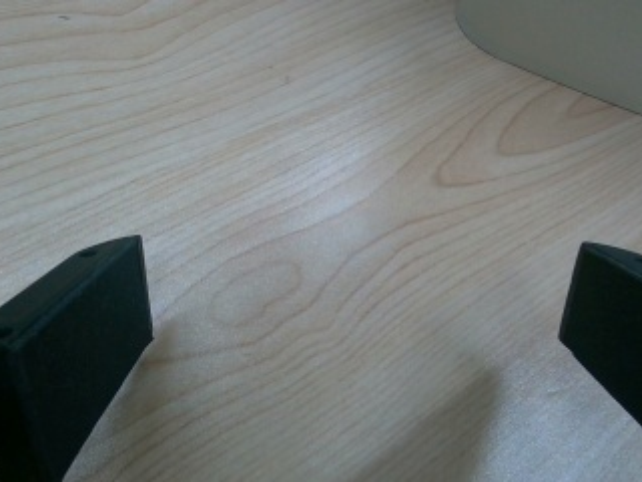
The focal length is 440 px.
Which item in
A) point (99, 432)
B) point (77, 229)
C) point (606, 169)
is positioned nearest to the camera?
point (99, 432)

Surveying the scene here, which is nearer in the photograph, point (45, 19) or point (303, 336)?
point (303, 336)

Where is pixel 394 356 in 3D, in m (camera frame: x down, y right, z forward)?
(0.028, 0.018, 0.107)

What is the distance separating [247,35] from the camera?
0.161 metres

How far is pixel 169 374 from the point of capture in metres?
0.098

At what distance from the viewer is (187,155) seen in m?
0.130

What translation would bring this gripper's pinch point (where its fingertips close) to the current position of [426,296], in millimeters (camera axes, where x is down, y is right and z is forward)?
(7, 20, 3)

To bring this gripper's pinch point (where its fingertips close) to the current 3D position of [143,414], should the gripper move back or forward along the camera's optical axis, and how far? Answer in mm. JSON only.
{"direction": "back", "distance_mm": 21}

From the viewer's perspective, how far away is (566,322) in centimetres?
9.1

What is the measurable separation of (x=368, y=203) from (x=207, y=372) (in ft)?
0.211

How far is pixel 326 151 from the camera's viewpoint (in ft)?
0.450

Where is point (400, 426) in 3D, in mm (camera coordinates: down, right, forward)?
(42, 18, 99)

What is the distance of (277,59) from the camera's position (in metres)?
0.156

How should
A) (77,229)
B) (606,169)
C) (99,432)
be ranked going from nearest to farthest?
(99,432), (77,229), (606,169)

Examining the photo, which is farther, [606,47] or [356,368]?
[606,47]

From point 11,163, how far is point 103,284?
0.247 feet

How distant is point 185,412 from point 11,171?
3.31 inches

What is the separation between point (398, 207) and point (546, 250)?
0.150 feet

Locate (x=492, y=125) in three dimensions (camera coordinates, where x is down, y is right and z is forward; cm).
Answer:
(-4.1, 6.0, 15.4)

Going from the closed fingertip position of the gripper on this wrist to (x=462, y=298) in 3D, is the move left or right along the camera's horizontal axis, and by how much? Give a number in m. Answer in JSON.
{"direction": "right", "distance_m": 0.030}

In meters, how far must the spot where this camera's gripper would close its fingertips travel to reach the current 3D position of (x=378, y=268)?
0.009

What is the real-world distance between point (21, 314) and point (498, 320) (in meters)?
0.105

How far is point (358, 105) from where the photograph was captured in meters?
0.150

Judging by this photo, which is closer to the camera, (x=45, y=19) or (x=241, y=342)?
(x=241, y=342)

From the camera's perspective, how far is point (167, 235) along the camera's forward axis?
4.54 inches

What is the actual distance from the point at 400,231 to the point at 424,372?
40 millimetres

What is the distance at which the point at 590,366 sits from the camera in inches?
3.36
